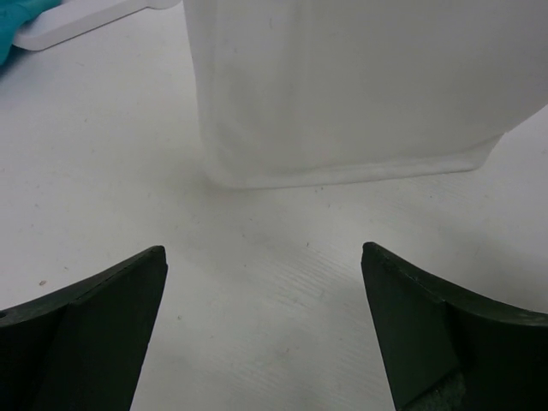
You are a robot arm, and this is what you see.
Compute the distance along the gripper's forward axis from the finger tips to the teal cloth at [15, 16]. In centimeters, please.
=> 31cm
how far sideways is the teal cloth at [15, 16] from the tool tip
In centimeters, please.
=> Left 27cm
